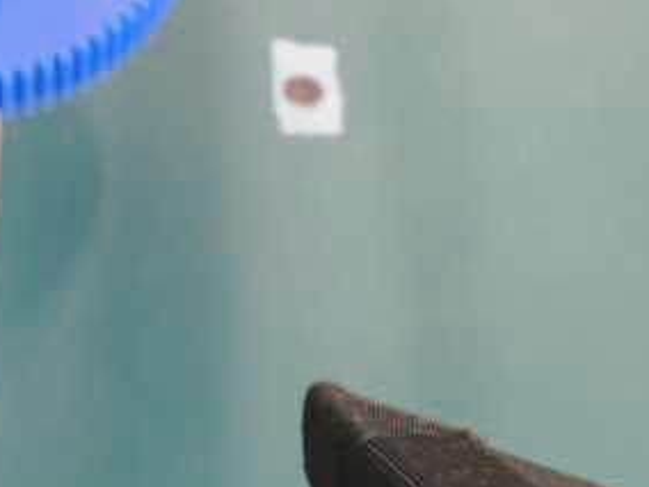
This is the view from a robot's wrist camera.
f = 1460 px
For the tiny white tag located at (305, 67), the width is 2 centimetres.
